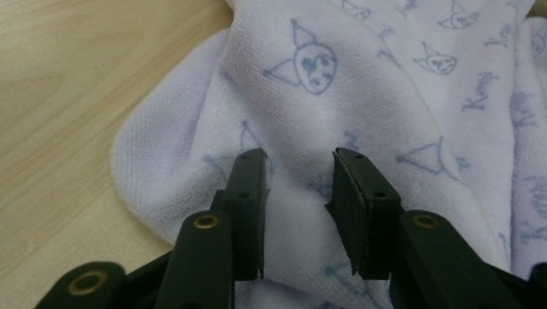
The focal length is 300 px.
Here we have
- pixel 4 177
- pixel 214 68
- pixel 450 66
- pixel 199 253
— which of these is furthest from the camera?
pixel 450 66

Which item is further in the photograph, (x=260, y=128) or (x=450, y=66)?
(x=450, y=66)

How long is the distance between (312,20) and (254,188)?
7.9cm

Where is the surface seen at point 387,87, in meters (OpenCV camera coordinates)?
(0.042, -0.024, 0.110)

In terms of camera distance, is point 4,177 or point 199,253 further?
point 4,177

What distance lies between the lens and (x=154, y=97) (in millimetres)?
105

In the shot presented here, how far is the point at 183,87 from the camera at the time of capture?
0.114m

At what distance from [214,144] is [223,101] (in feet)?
0.064

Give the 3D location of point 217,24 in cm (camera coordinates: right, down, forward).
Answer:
(-3.0, -7.1, 16.2)

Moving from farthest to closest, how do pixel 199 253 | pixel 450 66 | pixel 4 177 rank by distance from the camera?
pixel 450 66
pixel 4 177
pixel 199 253

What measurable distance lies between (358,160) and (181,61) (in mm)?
93

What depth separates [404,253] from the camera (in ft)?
0.215

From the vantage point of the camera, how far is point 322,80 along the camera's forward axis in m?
0.115

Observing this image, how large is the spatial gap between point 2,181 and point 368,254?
0.116 m

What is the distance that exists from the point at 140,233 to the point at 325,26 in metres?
0.103

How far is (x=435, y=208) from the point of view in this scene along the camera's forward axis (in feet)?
0.315

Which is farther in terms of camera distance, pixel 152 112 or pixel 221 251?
pixel 152 112

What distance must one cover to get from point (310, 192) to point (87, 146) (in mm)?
84

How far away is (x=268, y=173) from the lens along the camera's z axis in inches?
4.12

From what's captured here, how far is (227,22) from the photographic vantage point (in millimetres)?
166

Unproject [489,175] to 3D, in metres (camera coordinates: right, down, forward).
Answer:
(0.097, 0.010, 0.134)

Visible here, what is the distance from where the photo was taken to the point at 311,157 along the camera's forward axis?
10.4 centimetres

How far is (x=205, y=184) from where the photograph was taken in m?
0.096
